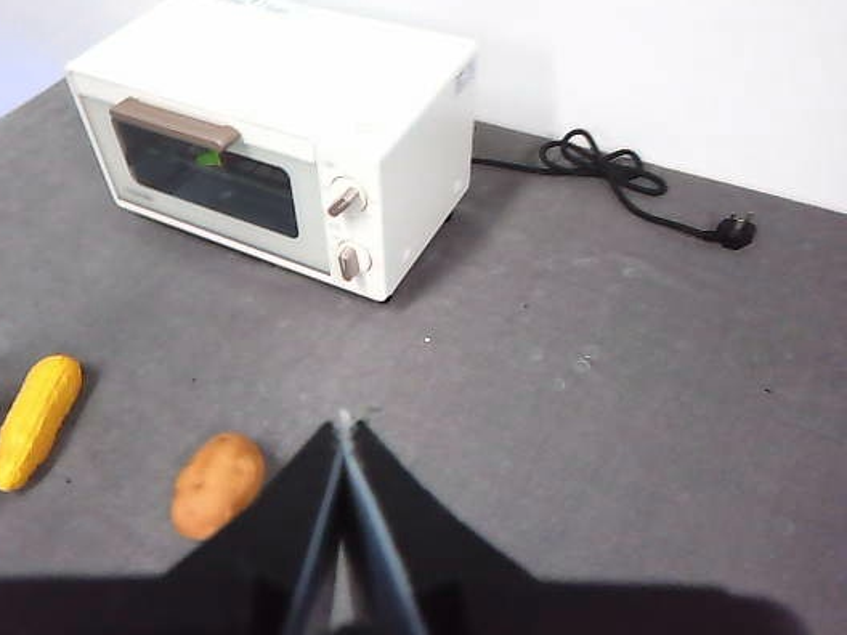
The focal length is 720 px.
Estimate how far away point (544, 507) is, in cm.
58.5
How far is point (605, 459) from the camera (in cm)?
61.0
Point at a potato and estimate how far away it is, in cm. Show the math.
Location: (217, 481)
Opposite edges: (173, 527), (257, 444)
Size in the image = √((257 − 173)² + (527 − 444)²) = 118 px
True size ≈ 9.0 cm
Distance from the camera = focal length × true size / size in the image = 720 × 9.0 / 118 = 54.9 cm
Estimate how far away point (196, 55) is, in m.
0.714
